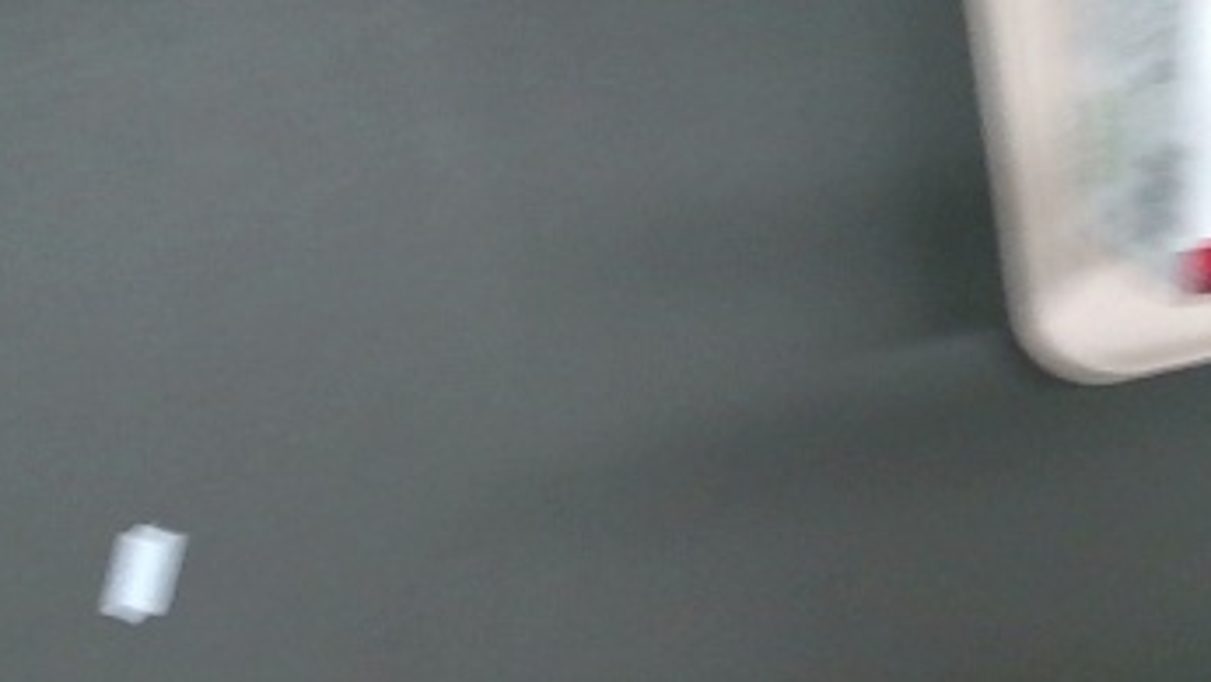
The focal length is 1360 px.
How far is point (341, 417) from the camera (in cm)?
52.9
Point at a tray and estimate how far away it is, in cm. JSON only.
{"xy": [1002, 12], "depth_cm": 47.4}
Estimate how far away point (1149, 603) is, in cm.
53.3
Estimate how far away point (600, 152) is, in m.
0.497
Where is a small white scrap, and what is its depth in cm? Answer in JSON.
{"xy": [145, 568], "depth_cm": 55.0}
